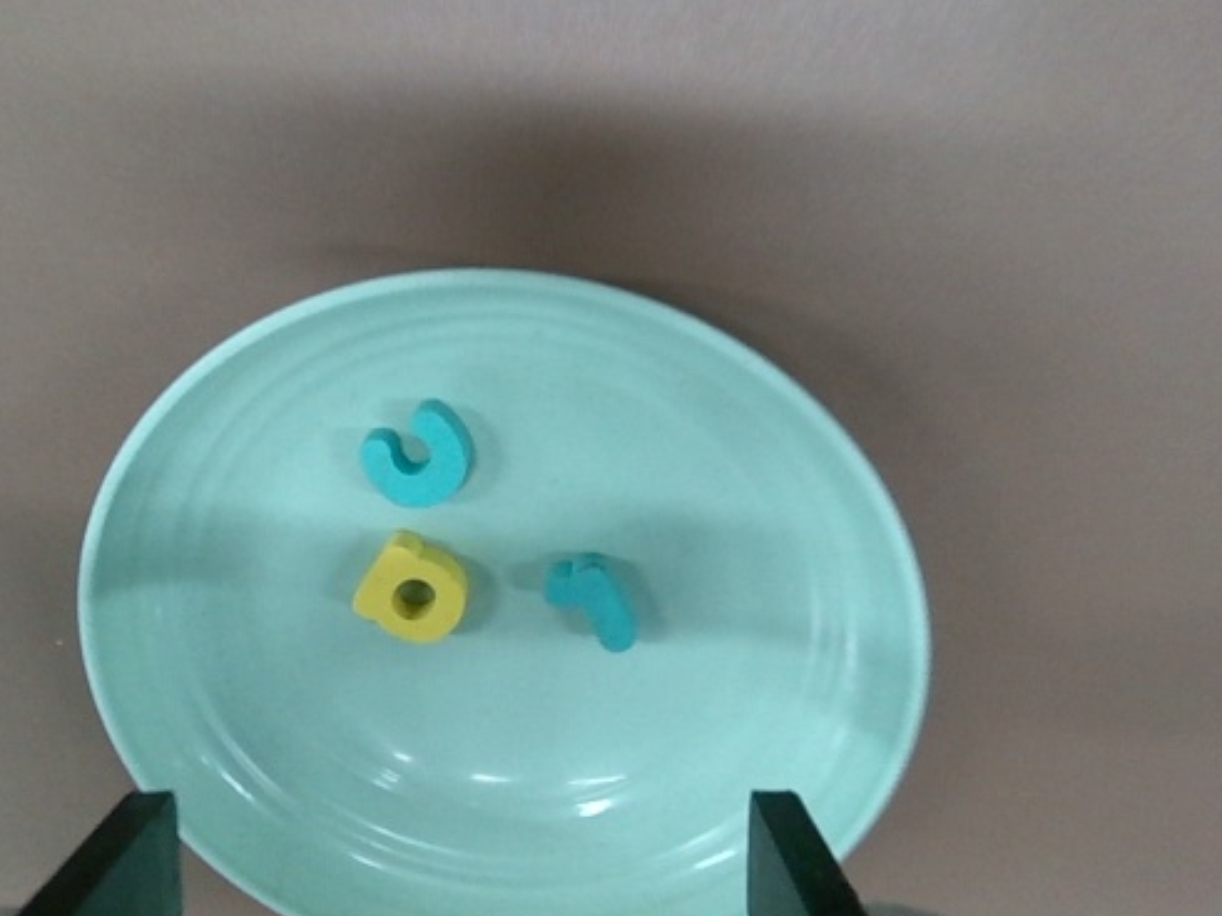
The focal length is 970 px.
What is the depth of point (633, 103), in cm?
19.9
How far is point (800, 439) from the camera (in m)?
0.204
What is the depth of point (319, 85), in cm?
20.2
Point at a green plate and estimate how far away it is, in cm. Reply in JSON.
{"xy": [506, 797], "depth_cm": 26.5}
